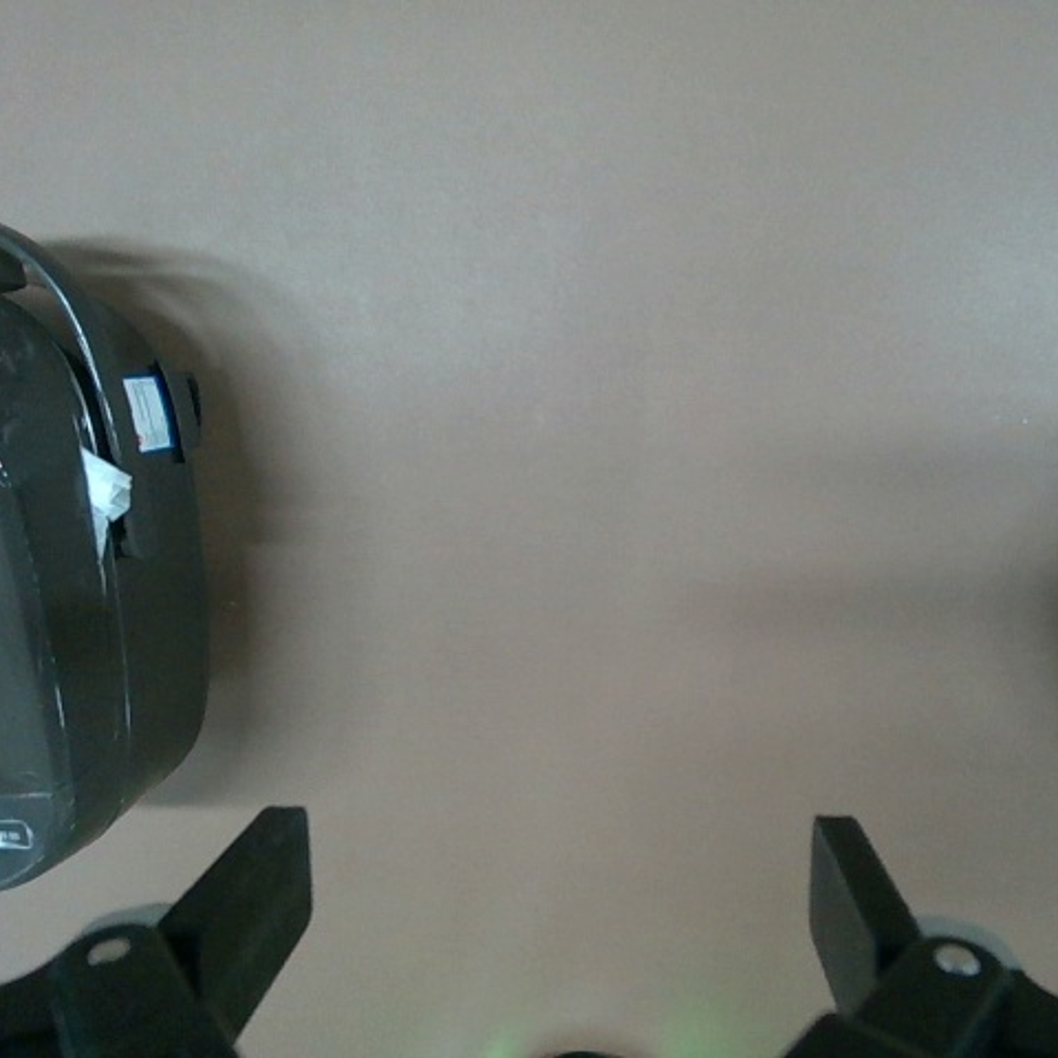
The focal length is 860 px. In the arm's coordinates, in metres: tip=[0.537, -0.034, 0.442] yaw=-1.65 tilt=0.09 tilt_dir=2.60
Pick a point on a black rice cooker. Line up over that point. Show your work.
Black rice cooker: pixel (25, 618)
Going straight down, the gripper lands at: (626, 518)
Gap right in the picture ≈ -0.303 m
Gap up in the picture ≈ -0.019 m
Picture right, in the arm's axes = (cos(yaw), sin(yaw)) = (cos(-1.65), sin(-1.65)) = (-0.079, -0.997)
Picture up, in the arm's axes = (-sin(yaw), cos(yaw)) = (0.997, -0.079)
Move = gap right × picture right + gap up × picture up = -0.303 × (-0.079, -0.997) + (-0.019) × (0.997, -0.079) = (0.005, 0.304) m
Goal = tip + move = (0.537, -0.034) + (0.005, 0.304) = (0.542, 0.270) m
Length of the move = √(0.005² + 0.304²) = 0.304 m
Lined up to begin with (within 0.02 m)? 0.304 ≥ 0.02, so no
